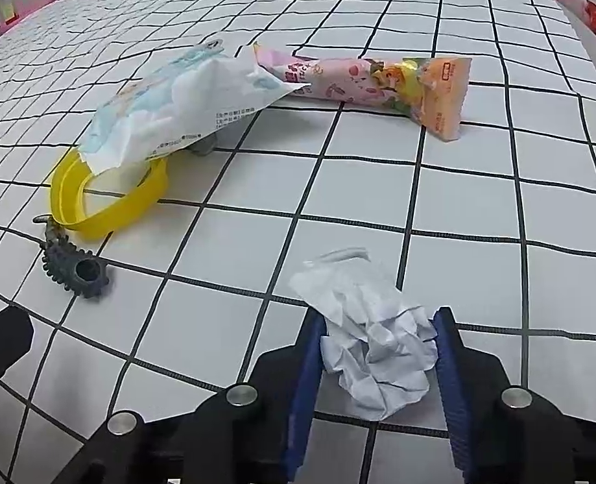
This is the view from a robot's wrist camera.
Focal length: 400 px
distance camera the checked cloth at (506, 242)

5.6 in.

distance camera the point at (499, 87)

8.1 in.

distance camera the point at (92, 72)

12.9 in.

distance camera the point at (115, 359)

5.6 in.

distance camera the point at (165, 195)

7.6 in.

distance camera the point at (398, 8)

11.9 in.

